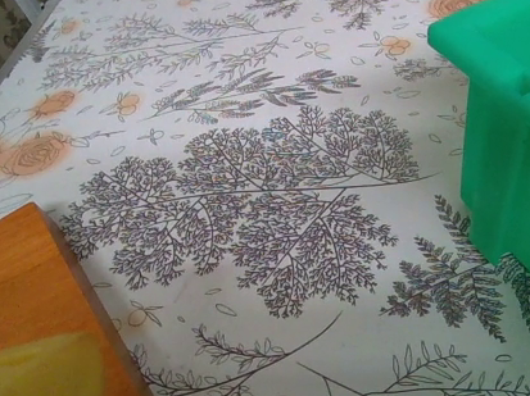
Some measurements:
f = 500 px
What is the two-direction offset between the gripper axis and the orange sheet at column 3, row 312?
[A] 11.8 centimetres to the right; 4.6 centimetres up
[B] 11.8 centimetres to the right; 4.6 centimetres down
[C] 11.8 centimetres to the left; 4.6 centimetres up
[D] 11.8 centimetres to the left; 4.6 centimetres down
D
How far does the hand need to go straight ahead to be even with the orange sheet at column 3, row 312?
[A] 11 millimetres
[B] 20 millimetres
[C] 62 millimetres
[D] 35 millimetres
C
